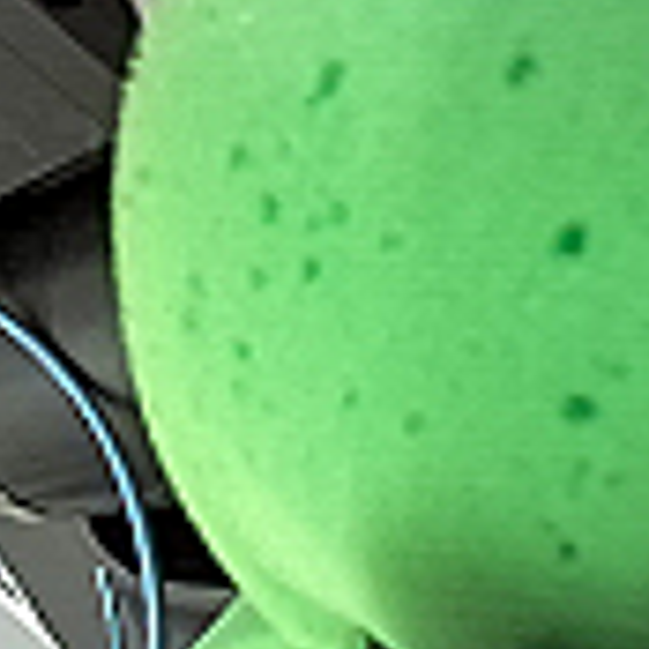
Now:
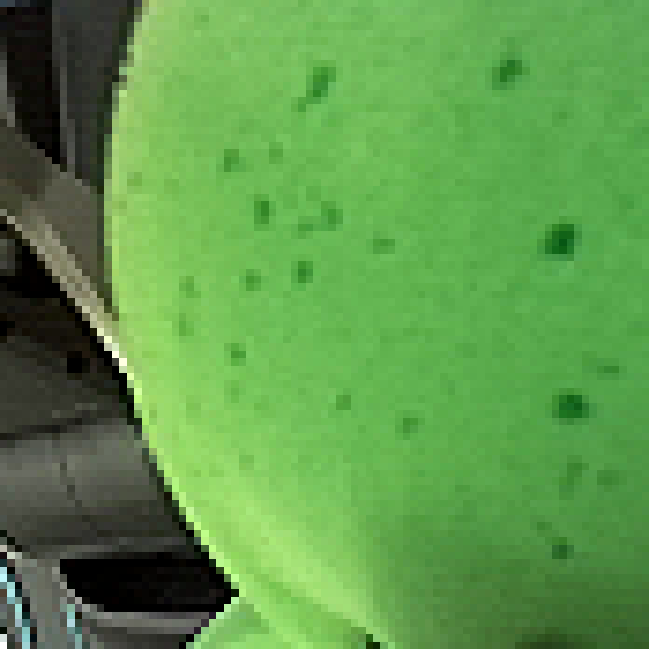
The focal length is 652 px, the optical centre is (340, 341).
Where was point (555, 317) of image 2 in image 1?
moved
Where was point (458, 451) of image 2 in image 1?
moved
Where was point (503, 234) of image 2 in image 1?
moved
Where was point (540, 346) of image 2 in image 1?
moved
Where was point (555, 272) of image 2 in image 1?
moved
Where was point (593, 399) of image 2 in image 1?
moved
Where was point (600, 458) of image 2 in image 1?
moved
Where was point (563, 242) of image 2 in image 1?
moved
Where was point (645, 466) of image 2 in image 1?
moved
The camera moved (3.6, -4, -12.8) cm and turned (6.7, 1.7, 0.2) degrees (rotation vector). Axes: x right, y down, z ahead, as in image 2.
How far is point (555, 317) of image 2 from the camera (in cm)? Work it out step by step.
Same point in image 1: it moved, so can't triangulate
Depth ≈ 5.2 cm
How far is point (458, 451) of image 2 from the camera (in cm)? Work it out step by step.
Same point in image 1: it moved, so can't triangulate
Depth ≈ 6.0 cm
